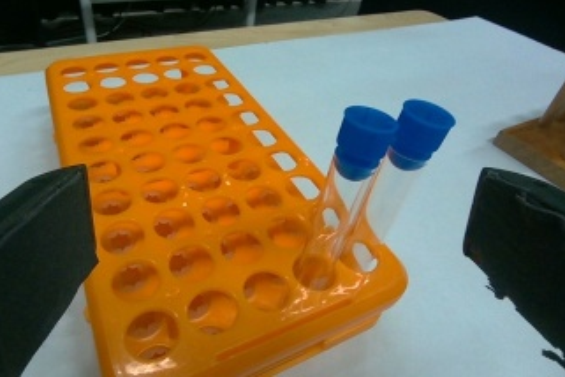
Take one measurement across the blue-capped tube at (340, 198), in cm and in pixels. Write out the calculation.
Physical span ≈ 1.4 cm
Endpoints: (320, 192), (360, 205)
Span in the image = √((360 − 320)² + (205 − 192)²) = 42 px
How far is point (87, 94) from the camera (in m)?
0.246
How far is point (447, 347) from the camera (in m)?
0.188
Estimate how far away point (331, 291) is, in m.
0.151
